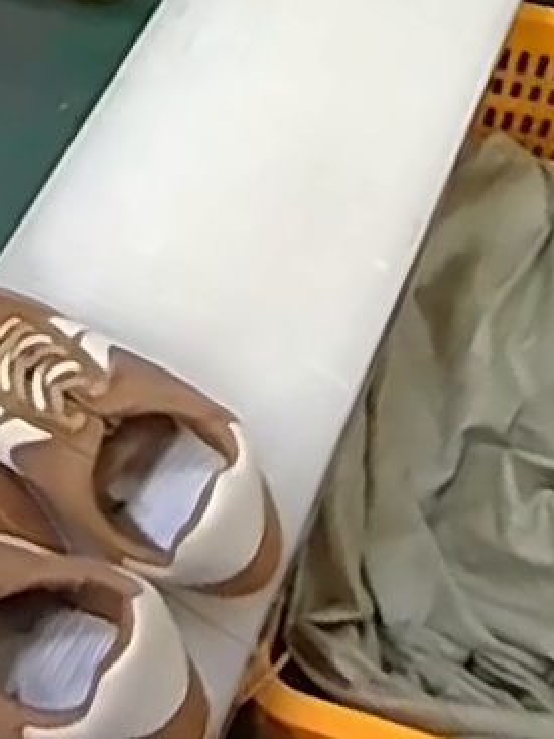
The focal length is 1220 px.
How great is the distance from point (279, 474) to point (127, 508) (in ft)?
0.287

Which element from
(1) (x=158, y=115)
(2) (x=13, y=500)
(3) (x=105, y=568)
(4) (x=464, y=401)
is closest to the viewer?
(3) (x=105, y=568)

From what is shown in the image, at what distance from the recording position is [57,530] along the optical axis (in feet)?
2.189

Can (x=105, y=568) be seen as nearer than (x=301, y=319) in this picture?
Yes

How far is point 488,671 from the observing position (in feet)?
2.839

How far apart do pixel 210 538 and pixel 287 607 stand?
0.794ft

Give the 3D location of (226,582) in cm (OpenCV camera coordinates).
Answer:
(-2.6, 10.4, 63.0)

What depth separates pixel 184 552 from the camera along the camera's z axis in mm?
618

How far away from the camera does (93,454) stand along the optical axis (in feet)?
2.092

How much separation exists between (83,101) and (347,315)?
0.908 ft

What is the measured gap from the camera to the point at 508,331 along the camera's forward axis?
38.43 inches

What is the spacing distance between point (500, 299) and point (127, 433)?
394 mm

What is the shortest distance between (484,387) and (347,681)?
9.69 inches

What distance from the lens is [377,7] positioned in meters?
0.888

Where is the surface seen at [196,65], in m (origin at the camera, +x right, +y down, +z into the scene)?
(-0.057, -0.219, 0.862)

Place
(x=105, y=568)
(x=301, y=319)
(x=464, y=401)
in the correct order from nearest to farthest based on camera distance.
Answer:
(x=105, y=568), (x=301, y=319), (x=464, y=401)

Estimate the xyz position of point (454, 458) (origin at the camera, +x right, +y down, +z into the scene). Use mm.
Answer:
(128, 62, 927)

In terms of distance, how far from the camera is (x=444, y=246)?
0.993 metres

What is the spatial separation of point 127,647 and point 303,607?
1.144 ft

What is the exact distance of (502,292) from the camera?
0.955 meters

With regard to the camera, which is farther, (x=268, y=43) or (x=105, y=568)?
(x=268, y=43)

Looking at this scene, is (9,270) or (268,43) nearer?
(9,270)

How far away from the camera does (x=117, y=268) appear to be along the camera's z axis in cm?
78.5
